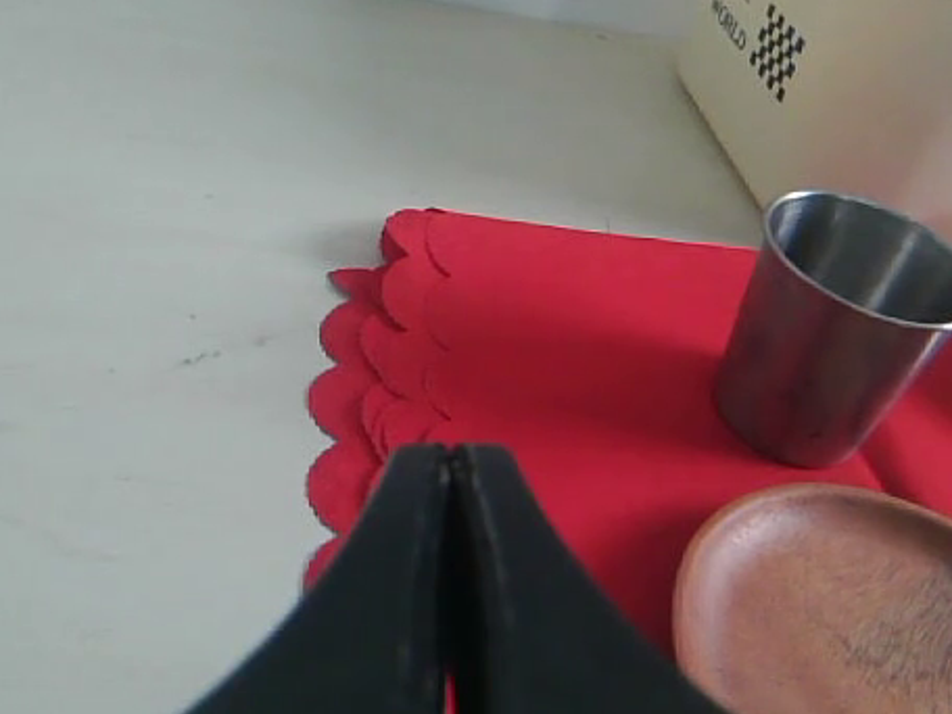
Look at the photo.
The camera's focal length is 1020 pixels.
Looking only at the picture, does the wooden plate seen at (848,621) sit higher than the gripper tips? no
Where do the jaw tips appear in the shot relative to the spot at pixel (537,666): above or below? above
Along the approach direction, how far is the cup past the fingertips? 9.7 inches
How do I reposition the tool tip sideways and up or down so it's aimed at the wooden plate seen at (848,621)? 4.7 inches right; 5.6 inches down
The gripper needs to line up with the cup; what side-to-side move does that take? 6.0 inches right
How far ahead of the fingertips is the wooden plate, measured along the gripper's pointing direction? 5.9 inches
